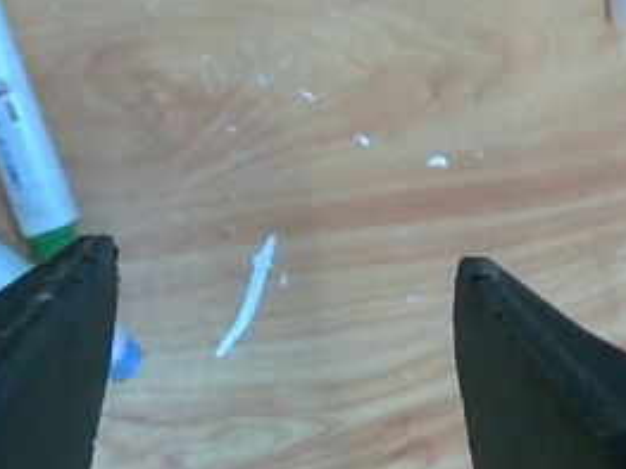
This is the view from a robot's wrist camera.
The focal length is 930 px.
I'd like the distance from the camera to the spot at x=581, y=403. Measure in centimeters. Tell me briefly.
=> Close to 8.9 cm.
distance camera the spot at x=324, y=239
Measure in centimeters. Answer in a sentence.
=> The depth is 25.3 cm.
Camera-to-spot at x=298, y=270 range (centimeters)? Tell me briefly.
=> About 24.9 cm from the camera.
How far does the camera sit from the spot at x=167, y=41 (centimeters)? Tell me briefly.
=> Approximately 23.0 cm.
Need depth of the spot at x=324, y=410 from the camera. Measure in centimeters. Answer in a sentence.
=> That's 25.3 cm.
distance camera the spot at x=160, y=60
Measure in centimeters. Answer in a sentence.
=> Its depth is about 22.9 cm.
Quick one: depth of the spot at x=117, y=403 (centimeters)? Tell me briefly.
=> 22.4 cm, roughly.
How distant is the spot at x=298, y=270 from the spot at x=117, y=403 (centimeters)? Tell me briefly.
=> Estimated: 5.8 cm.
